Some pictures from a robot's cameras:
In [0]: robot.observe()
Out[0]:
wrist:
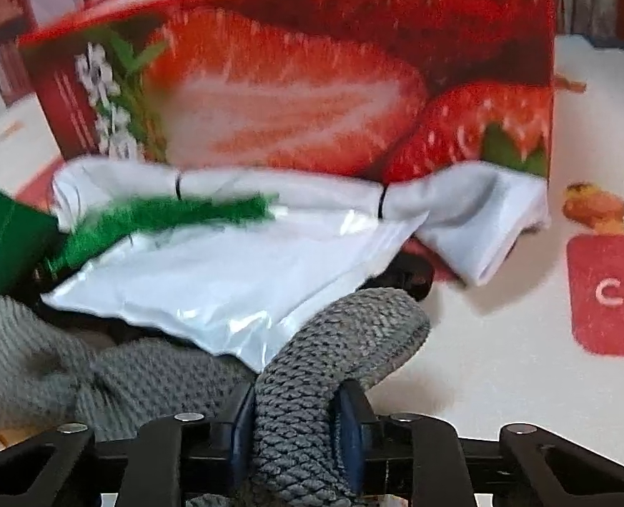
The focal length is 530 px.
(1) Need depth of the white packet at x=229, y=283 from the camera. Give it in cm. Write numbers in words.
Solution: twenty-two centimetres
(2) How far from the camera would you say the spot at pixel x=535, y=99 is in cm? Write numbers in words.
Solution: twenty-two centimetres
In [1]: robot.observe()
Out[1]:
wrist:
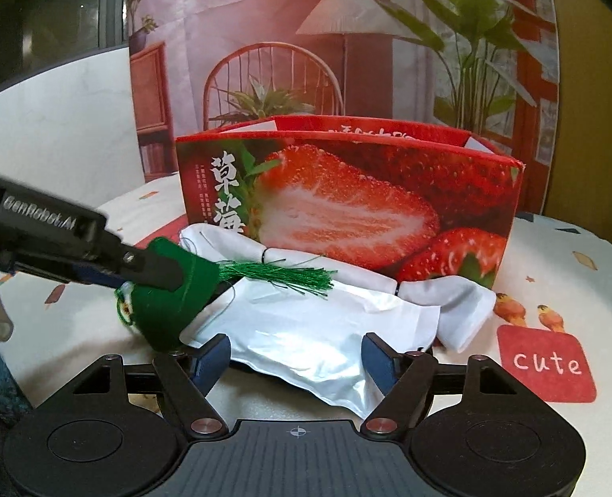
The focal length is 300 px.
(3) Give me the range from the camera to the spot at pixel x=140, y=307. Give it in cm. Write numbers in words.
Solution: sixteen centimetres
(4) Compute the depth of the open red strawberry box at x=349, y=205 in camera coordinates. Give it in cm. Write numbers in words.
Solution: twenty-three centimetres
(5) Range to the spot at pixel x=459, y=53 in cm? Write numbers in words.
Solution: forty-seven centimetres
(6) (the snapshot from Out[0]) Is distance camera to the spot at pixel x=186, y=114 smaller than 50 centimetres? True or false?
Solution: true
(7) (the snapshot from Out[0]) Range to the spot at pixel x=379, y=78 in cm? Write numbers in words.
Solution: twenty-four centimetres
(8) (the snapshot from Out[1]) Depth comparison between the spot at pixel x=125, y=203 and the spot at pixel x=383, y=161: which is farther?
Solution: the spot at pixel x=125, y=203
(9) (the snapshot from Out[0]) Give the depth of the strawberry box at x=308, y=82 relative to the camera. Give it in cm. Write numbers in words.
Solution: twenty-five centimetres
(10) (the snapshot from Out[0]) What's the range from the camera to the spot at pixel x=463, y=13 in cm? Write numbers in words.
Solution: twenty-one centimetres
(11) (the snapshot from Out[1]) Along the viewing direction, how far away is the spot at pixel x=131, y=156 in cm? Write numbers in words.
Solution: one hundred five centimetres
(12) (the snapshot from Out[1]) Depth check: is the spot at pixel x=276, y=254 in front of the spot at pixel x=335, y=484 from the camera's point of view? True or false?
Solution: false
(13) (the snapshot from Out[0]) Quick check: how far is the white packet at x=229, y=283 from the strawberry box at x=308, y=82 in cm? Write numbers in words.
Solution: eleven centimetres
